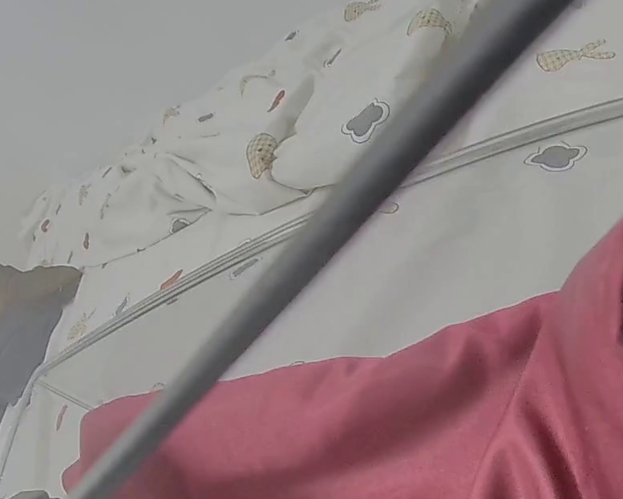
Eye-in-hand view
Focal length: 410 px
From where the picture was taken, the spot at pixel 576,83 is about 34.2 centimeters away.
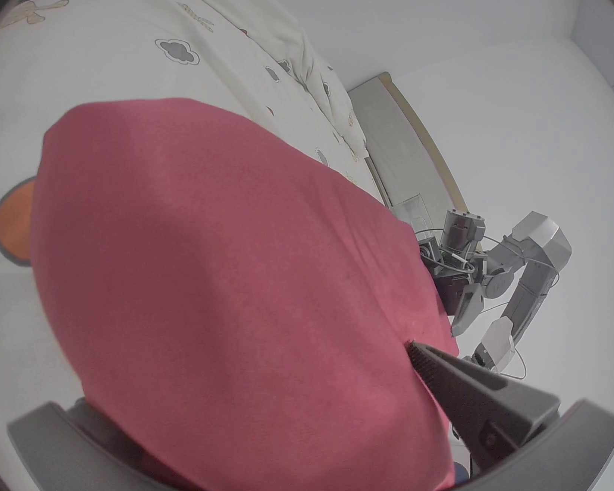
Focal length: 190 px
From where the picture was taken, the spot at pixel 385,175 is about 100.0 centimeters away.
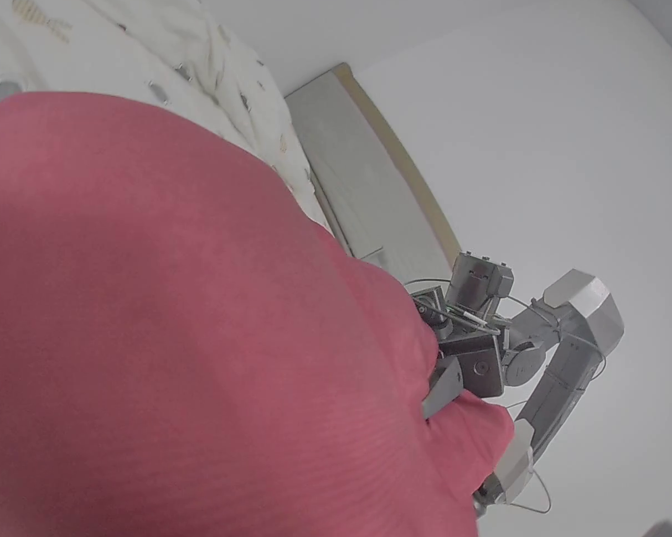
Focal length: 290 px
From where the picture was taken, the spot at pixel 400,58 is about 133.5 centimeters away.
